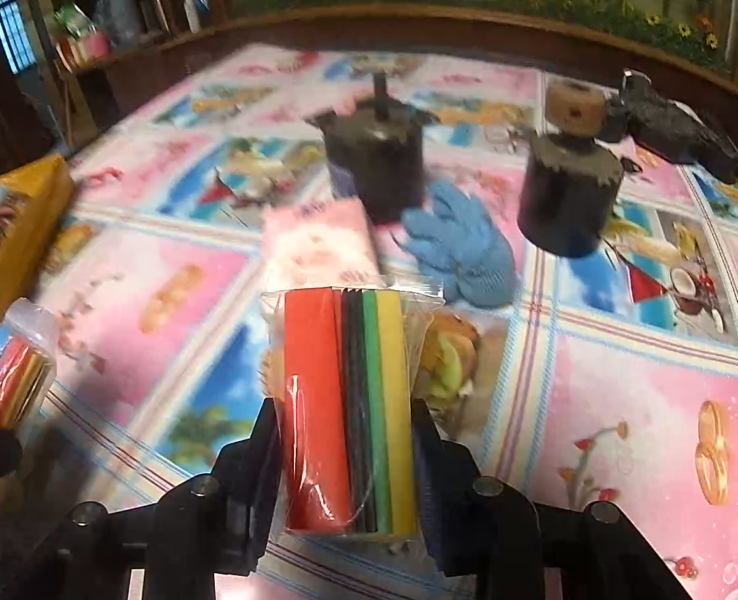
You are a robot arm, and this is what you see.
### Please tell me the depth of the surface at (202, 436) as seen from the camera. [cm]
16 centimetres

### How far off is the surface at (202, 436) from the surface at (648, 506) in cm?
20 centimetres

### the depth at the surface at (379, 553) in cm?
12 centimetres

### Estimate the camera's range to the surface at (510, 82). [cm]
42 centimetres

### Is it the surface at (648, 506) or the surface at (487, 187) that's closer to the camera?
the surface at (648, 506)

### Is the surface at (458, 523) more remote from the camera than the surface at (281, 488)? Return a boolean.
false

